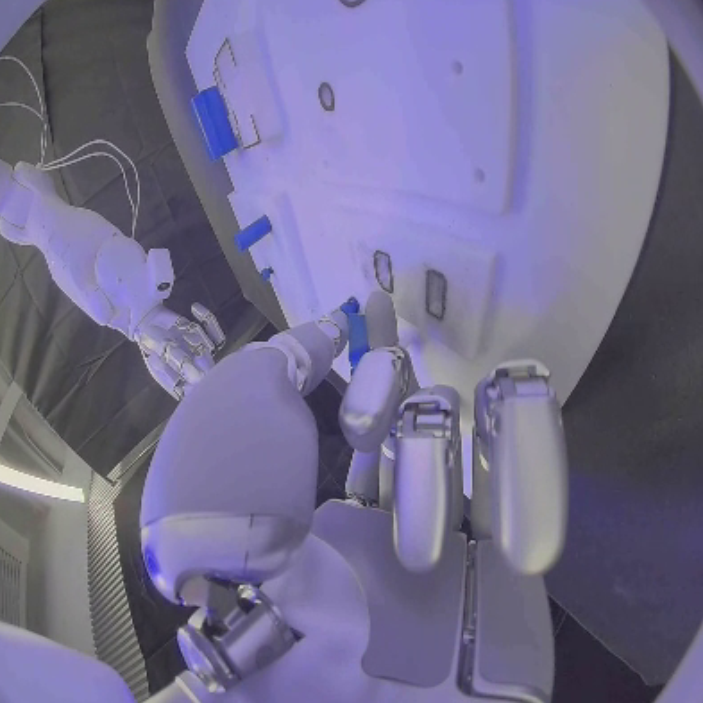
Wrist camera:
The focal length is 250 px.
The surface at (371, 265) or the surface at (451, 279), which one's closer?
The surface at (451, 279)

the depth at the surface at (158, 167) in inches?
25.0 in

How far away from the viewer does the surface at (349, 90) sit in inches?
3.7 in

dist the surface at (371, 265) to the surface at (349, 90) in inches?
3.4 in

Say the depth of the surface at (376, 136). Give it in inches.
3.9 in

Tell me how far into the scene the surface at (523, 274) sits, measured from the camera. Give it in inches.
3.5 in

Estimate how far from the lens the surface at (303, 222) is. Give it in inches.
8.0 in

